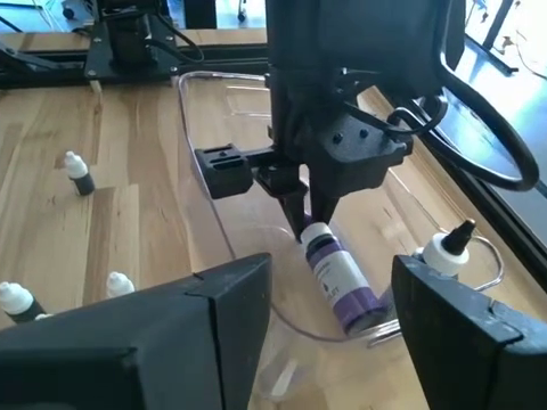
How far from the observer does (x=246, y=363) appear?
7.9 cm

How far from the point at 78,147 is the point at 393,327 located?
396 millimetres

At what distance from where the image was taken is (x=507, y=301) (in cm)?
32.7

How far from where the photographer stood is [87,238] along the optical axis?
0.36 m

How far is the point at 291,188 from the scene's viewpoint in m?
0.30

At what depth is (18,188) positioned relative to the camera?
0.40 meters

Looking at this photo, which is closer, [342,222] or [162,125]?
[342,222]

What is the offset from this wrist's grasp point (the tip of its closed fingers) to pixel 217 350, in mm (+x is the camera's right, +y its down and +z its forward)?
(-28, 5, -47)

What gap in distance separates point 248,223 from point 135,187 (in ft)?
0.43

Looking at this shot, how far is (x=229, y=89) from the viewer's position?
0.56 m

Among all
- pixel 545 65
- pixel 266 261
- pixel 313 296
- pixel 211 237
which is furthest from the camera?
pixel 545 65

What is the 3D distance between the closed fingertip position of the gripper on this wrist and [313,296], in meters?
0.23

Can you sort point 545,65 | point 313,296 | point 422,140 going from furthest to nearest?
point 545,65 → point 422,140 → point 313,296

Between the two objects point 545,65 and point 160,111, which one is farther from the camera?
point 545,65

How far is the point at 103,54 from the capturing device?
54.8cm

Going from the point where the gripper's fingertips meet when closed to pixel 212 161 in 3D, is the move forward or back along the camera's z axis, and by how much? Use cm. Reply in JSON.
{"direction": "forward", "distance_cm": 17.4}

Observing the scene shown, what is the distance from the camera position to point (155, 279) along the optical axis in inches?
12.99

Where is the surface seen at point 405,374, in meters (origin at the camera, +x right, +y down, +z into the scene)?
(0.102, 0.131, 0.279)

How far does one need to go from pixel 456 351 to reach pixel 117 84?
1.892ft

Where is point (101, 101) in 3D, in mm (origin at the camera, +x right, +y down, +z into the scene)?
(-229, -138, 514)

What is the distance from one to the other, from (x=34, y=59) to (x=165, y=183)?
0.937 ft

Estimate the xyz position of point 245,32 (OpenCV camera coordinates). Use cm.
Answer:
(-4.9, -31.0, 67.0)

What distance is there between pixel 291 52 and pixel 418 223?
244mm

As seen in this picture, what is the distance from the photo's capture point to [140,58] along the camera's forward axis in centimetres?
53.3

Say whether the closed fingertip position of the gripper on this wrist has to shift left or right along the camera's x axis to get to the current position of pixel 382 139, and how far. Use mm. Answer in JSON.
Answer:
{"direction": "right", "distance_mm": 53}

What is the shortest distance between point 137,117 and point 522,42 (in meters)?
3.48

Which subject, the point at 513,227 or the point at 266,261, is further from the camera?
the point at 513,227
